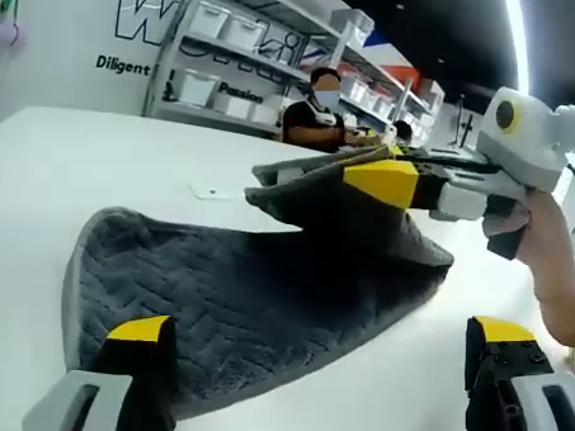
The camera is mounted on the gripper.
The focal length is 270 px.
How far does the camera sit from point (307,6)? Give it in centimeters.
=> That's 244.9 centimeters.
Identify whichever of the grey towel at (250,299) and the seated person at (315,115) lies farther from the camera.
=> The seated person is more distant.
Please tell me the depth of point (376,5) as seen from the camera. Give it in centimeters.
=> Looks like 258.6 centimeters.
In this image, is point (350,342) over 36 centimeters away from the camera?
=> no
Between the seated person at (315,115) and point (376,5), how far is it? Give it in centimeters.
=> Around 243.8 centimeters, point to point.
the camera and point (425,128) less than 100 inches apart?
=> no
